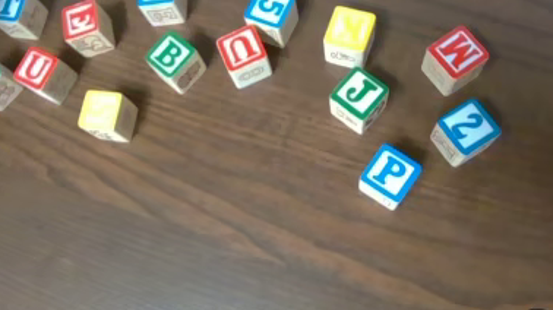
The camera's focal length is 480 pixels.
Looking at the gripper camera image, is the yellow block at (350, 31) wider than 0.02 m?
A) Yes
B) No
A) Yes
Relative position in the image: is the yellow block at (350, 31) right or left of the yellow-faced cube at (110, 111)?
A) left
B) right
B) right
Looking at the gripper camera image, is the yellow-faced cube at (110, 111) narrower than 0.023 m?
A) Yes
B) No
B) No
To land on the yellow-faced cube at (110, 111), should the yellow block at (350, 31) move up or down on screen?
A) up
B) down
B) down
